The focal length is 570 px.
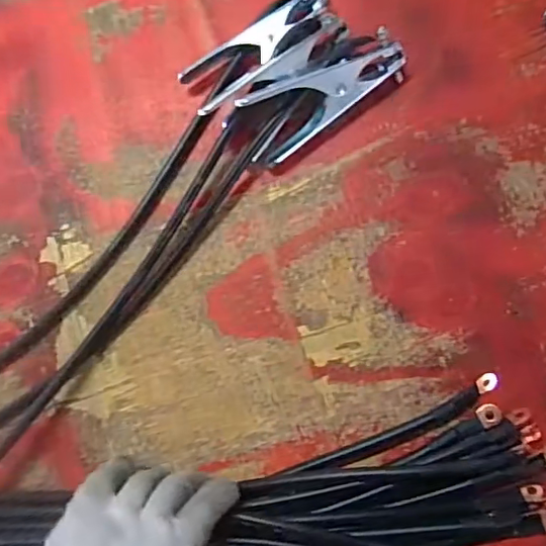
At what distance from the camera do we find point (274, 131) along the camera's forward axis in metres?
0.456

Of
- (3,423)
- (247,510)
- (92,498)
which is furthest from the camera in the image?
(3,423)

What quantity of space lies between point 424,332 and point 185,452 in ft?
0.683

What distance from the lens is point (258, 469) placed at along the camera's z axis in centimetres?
43.8

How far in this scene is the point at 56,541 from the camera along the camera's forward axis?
346 mm

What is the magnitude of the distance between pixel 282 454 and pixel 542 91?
348mm

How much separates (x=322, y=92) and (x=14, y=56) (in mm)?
284

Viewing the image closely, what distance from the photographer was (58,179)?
0.490m

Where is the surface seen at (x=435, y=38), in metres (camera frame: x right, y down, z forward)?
(0.132, -0.190, 0.459)

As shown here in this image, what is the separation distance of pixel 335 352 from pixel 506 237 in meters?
0.161

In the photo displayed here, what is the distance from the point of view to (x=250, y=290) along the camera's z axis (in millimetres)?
455

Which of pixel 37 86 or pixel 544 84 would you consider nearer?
pixel 544 84

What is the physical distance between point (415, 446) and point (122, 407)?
0.763ft

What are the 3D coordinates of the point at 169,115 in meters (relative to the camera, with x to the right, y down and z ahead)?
(-0.089, -0.134, 0.483)

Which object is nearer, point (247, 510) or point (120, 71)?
point (247, 510)

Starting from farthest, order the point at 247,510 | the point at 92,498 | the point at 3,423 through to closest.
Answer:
the point at 3,423
the point at 247,510
the point at 92,498

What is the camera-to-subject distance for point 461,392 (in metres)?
0.427

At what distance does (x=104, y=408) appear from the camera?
1.511 ft

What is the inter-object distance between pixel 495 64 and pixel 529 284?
0.179 metres

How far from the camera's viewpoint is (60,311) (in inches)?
18.72

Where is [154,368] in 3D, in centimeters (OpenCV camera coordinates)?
(-9.6, 7.7, 45.8)

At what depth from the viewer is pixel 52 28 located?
1.668ft

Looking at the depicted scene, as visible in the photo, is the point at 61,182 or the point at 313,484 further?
the point at 61,182
